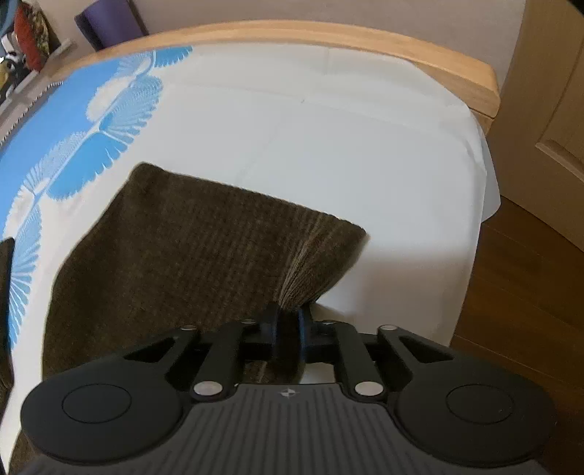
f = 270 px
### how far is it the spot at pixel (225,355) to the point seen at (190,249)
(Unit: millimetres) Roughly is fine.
139 millimetres

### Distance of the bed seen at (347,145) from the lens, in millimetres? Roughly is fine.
221 millimetres

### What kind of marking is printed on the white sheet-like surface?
It has a light blue print that looks like leaves or feathers.

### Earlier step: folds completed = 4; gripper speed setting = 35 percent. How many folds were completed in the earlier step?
4 folds were completed.

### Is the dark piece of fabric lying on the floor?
No, it is lying on the white surface above the floor.

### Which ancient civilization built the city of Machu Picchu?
The Inca built Machu Picchu.

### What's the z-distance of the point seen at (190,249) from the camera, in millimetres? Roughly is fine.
196 millimetres

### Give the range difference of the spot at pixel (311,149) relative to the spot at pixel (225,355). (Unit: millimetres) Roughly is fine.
154 millimetres

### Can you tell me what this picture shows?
A black gripper is over a piece of dark grey-brown fabric lying on a white surface with a blue print, which has a light wooden edge and stands above a brown wood floor.

